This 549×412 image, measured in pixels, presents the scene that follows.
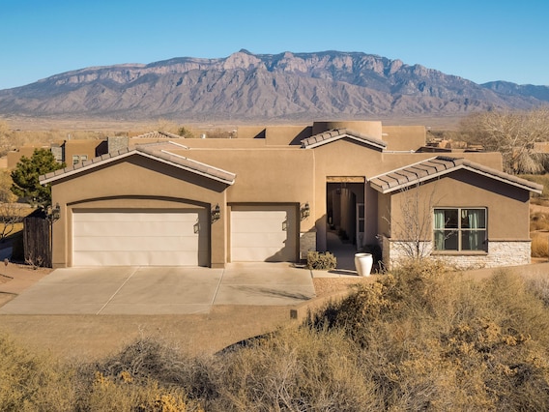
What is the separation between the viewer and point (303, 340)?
10.2 m

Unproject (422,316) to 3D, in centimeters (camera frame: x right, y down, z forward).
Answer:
(243, 181, 1118)

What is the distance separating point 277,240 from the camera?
75.0 ft

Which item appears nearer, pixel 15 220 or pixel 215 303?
pixel 215 303

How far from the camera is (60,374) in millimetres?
9304

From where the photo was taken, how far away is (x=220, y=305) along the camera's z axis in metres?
17.4

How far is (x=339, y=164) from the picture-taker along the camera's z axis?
953 inches

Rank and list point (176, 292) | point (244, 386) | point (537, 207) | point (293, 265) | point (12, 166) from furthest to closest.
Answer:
point (12, 166), point (537, 207), point (293, 265), point (176, 292), point (244, 386)

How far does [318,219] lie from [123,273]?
680 cm

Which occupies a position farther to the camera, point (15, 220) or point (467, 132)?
point (467, 132)

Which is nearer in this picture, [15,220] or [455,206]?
[455,206]

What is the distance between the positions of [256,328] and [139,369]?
17.8ft

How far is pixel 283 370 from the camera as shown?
8820 mm

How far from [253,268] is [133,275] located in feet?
12.3

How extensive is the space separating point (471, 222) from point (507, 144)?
38383 millimetres

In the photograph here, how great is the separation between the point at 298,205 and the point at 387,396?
14.3m

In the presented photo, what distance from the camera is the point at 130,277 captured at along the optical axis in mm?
20569

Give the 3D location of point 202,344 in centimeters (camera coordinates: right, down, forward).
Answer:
(-146, 281, 1390)

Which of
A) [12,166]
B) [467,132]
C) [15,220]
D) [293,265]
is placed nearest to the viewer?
[293,265]

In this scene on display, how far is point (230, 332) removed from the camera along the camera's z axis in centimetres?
1496

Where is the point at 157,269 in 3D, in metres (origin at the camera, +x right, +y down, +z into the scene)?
(-3.70, 1.99, 21.61)

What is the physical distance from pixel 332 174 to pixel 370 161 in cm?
144

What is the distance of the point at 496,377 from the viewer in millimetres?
9671
